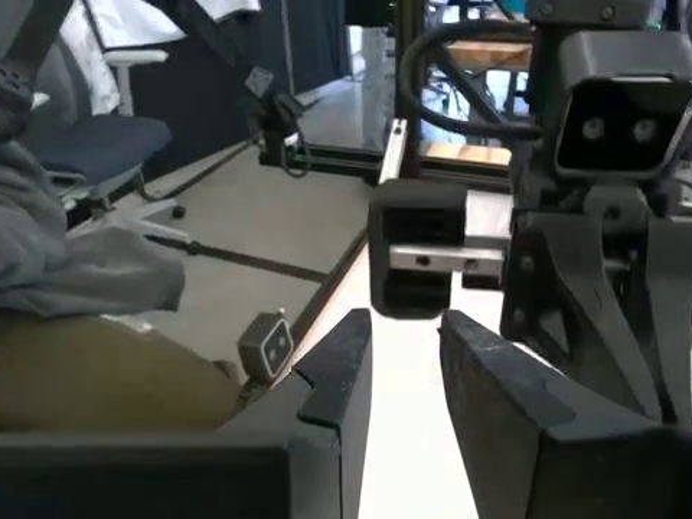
Prompt: The surface at x=101, y=153 nearer to the lens than the surface at x=130, y=205?
Response: Yep.

Prompt: How much is the distance from the surface at x=147, y=144 to the surface at x=552, y=157 in cm?
Response: Around 207.8 cm.

Prompt: Find the depth of the surface at x=54, y=255. Measure in cm.
Response: Around 57.3 cm.

Prompt: What's the z-distance of the surface at x=483, y=441 from the camera in cm?
Response: Around 7.9 cm.

Prompt: What's the z-distance of the surface at x=552, y=157 from the camera in cm?
Response: Around 18.0 cm.

